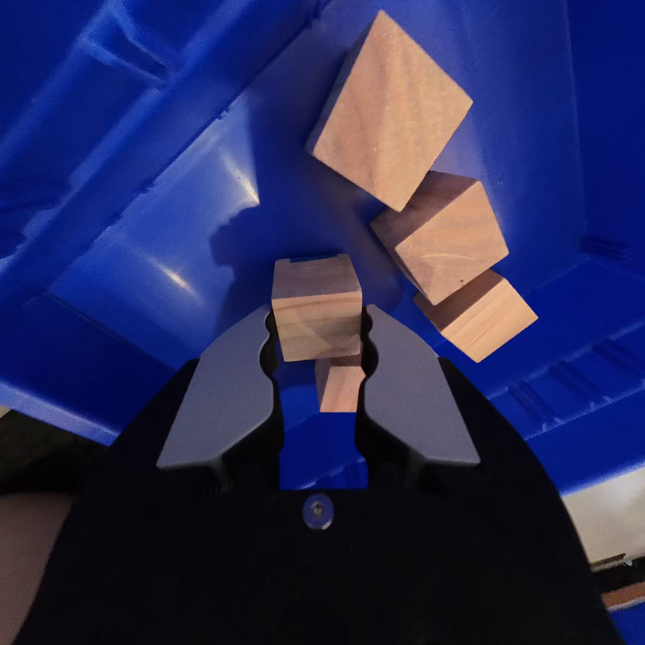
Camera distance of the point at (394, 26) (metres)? ~0.07 metres.
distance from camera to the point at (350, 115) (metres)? ~0.08 metres.
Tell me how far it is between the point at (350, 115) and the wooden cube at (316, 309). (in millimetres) ~69 millimetres.
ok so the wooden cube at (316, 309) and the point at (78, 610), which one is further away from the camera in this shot The wooden cube at (316, 309).
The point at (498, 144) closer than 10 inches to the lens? Yep.
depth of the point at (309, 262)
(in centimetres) ~14 centimetres.
